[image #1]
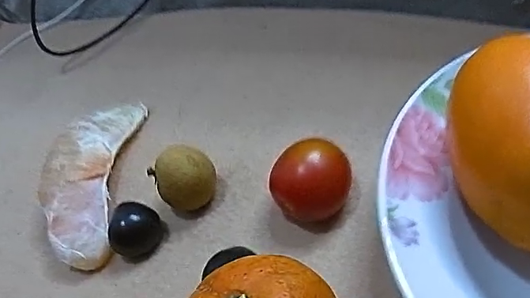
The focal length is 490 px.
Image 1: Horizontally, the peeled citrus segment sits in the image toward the left.
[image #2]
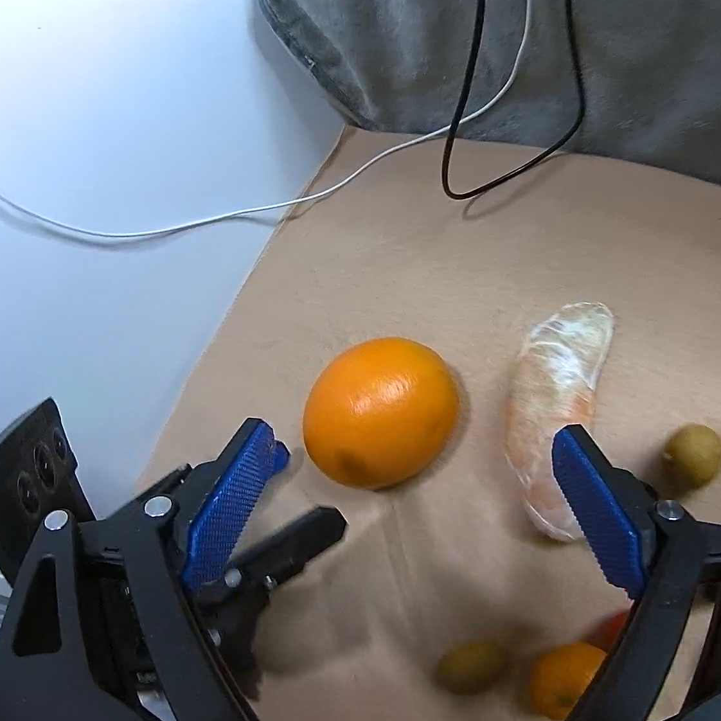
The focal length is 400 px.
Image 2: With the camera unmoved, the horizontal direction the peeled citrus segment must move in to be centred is left.
